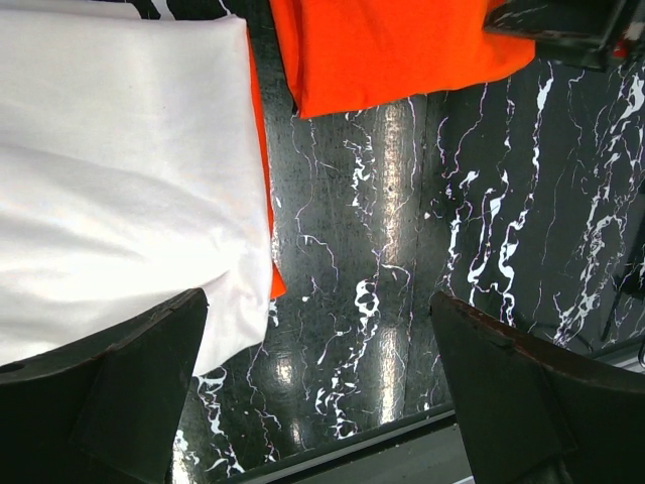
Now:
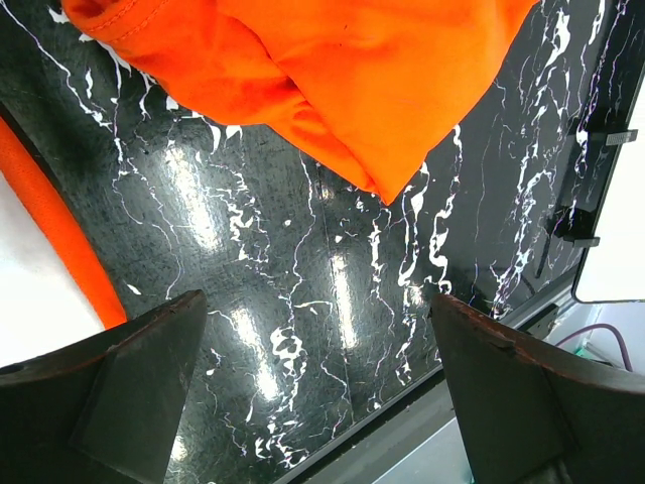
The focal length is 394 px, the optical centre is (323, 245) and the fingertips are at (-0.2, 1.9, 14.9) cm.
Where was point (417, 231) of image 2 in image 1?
[491, 233]
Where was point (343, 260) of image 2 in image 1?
[426, 237]
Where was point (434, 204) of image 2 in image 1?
[509, 213]
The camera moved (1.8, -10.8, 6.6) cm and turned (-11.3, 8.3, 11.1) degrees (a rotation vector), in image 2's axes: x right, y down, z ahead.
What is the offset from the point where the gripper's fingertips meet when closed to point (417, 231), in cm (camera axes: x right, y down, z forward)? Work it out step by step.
Same point in image 1: (491, 233)
Lens distortion: small
Corrected for the turn = (491, 233) rotated by (11.3, -8.3, -11.1) degrees = (419, 130)
Disparity in y = 130 - 231 = -101 px
Pixels from centre = 130 - 245 = -115 px
Depth = (focal length * move down - pixels from centre * move ahead) / disparity = (394 * (-10.8) - (-115) * 6.6) / (-101) = (-4255.2 - (-759)) / (-101) = -3496.2 / (-101) = 34.6 cm
Right of the camera = (x - centre x) * depth / focal length = (417 - 323) * 34.6 / 394 = 8.3 cm
Down from the camera = (y - centre y) * depth / focal length = (231 - 245) * 34.6 / 394 = -1.2 cm
Offset = (right, down, depth) - fingertips = (8.3, -1.2, 34.6) - (-0.2, 1.9, 14.9) = (8.5, -3.1, 19.7) cm
Between the fingers? no
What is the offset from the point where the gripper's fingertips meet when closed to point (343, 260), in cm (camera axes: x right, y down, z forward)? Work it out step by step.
Same point in image 1: (426, 237)
Lens distortion: small
Corrected for the turn = (426, 237) rotated by (11.3, -8.3, -11.1) degrees = (358, 145)
Disparity in y = 145 - 260 = -115 px
Pixels from centre = 145 - 245 = -100 px
Depth = (focal length * move down - pixels from centre * move ahead) / disparity = (394 * (-10.8) - (-100) * 6.6) / (-115) = (-4255.2 - (-660)) / (-115) = -3595.2 / (-115) = 31.3 cm
Right of the camera = (x - centre x) * depth / focal length = (343 - 323) * 31.3 / 394 = 1.6 cm
Down from the camera = (y - centre y) * depth / focal length = (260 - 245) * 31.3 / 394 = 1.2 cm
Offset = (right, down, depth) - fingertips = (1.6, 1.2, 31.3) - (-0.2, 1.9, 14.9) = (1.8, -0.7, 16.4) cm
Between the fingers? no
